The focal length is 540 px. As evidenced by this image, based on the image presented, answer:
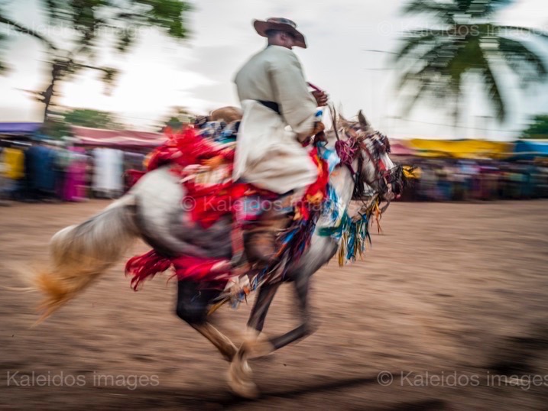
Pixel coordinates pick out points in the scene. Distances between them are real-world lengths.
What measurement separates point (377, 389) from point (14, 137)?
14.5 metres

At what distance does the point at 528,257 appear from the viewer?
8.43 meters

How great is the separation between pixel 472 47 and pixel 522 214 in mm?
12788

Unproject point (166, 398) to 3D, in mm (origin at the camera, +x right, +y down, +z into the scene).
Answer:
(-705, 1262, 3506)

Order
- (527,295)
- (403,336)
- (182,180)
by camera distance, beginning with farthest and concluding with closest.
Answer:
(527,295), (403,336), (182,180)

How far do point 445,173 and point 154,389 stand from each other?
17.8 metres

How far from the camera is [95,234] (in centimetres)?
325

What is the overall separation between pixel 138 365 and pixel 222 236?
1.40m

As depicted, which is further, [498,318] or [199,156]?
[498,318]

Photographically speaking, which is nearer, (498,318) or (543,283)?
(498,318)

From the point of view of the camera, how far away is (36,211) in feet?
40.3

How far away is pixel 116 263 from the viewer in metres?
3.42

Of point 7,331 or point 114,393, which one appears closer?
point 114,393

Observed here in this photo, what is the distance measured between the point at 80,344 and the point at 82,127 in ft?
51.5

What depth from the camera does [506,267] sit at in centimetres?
768

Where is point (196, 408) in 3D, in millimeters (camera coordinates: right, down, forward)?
(-492, 1281, 3387)

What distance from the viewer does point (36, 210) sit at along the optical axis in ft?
41.2

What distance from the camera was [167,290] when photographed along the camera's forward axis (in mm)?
6385

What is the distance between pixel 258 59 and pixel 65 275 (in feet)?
6.24

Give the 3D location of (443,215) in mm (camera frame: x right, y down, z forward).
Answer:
(4566, 278, 14511)

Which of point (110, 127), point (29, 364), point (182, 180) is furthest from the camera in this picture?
point (110, 127)

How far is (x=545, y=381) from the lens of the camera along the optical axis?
379 centimetres

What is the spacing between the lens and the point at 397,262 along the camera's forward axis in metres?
8.02
